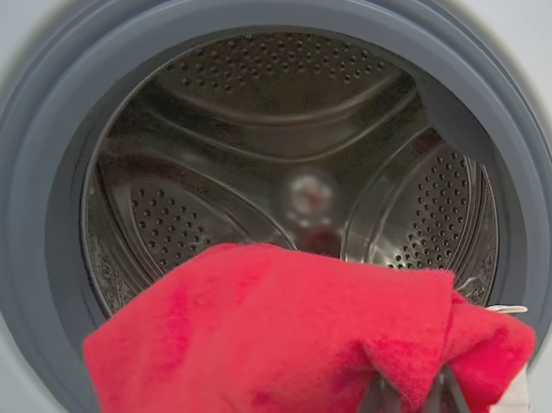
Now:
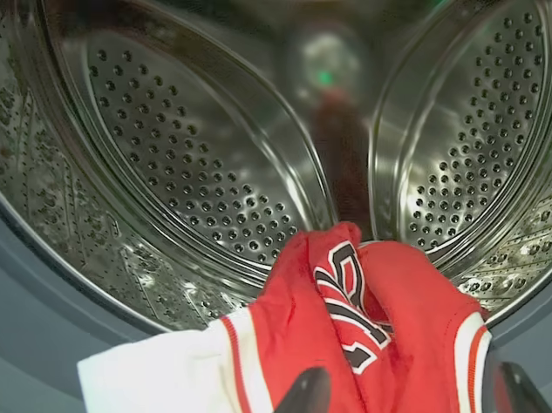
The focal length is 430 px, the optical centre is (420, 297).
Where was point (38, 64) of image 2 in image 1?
[99, 206]
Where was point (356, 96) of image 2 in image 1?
[330, 215]
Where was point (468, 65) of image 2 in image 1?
[411, 189]
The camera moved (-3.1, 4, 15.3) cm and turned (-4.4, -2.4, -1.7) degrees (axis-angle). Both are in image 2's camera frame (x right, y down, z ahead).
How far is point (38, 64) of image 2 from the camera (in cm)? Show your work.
In image 1: (99, 206)
Lens distortion: too large to triangulate
Estimated depth ≈ 33.8 cm
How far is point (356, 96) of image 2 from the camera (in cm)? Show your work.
In image 1: (330, 215)
Lens distortion: small
Without the rotation = (330, 215) rotated by (4.4, 2.4, 1.7) degrees = (350, 179)
Shift in y = 179 − 96 = 83 px
Pixels from centre = 179 − 297 = -118 px
Depth = (focal length × move down − pixels from centre × move ahead) / shift = (430 × 4 − (-118) × 15.3) / 83 = (1720 − (-1805.4)) / 83 = 3525.4 / 83 = 42.5 cm
